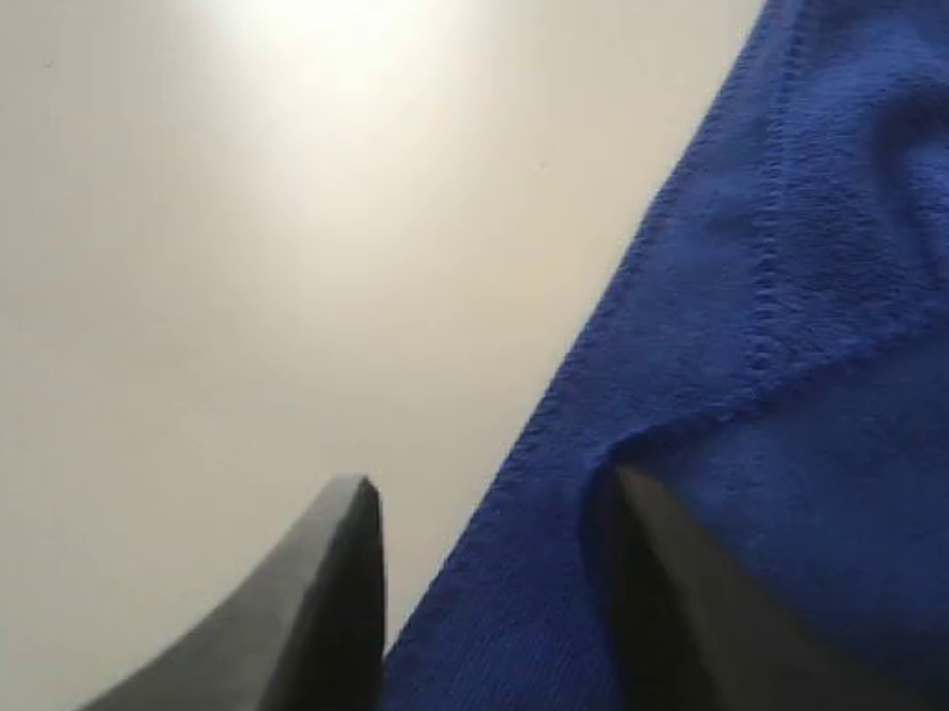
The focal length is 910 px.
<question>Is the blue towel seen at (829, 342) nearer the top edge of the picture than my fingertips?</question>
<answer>Yes.</answer>
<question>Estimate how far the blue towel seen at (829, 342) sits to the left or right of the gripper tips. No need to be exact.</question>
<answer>Close to 7 centimetres right.</answer>
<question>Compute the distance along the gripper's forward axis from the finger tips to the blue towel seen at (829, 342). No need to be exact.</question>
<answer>About 8 centimetres along the axis.</answer>
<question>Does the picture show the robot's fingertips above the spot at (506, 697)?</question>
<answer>Yes.</answer>
